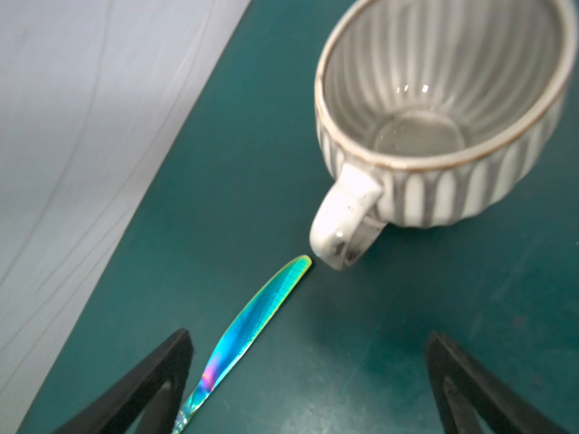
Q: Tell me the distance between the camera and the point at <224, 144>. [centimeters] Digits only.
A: 22.8
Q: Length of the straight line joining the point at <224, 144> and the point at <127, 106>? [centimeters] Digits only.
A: 11.2
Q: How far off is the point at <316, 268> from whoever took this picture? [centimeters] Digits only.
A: 15.9
